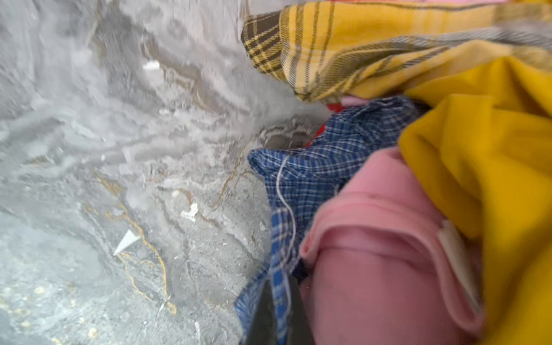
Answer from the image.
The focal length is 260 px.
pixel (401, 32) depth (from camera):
152 mm
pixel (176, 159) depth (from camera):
210 mm
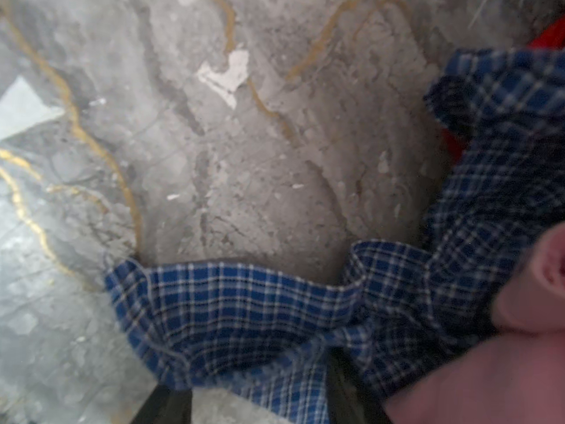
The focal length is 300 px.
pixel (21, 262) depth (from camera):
68 mm
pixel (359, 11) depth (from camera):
84 mm
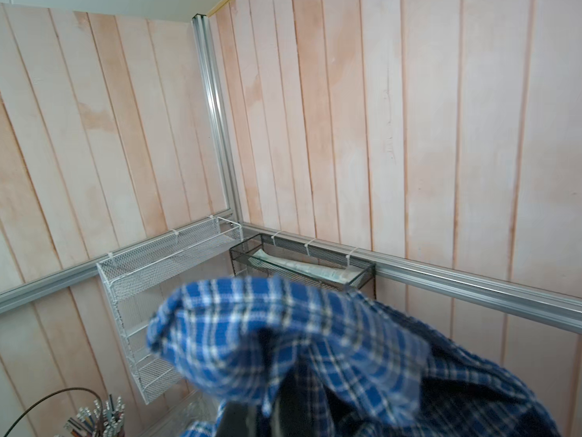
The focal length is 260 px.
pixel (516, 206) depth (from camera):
399 mm
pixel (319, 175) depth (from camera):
592 mm
